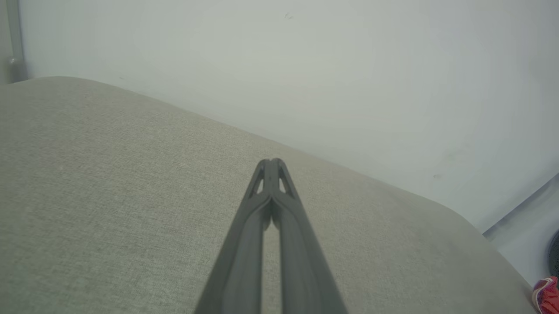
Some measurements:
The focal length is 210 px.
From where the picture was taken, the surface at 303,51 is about 579 millimetres away.
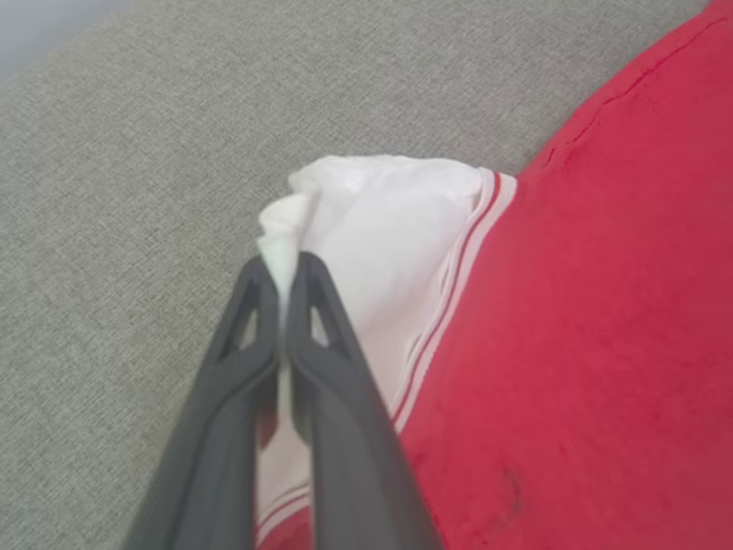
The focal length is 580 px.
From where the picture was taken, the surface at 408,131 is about 271 millimetres away.
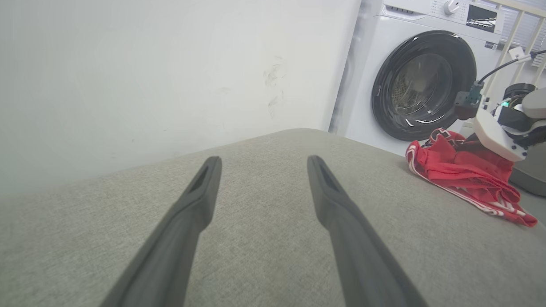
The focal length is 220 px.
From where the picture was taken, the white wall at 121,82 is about 392 millimetres away.
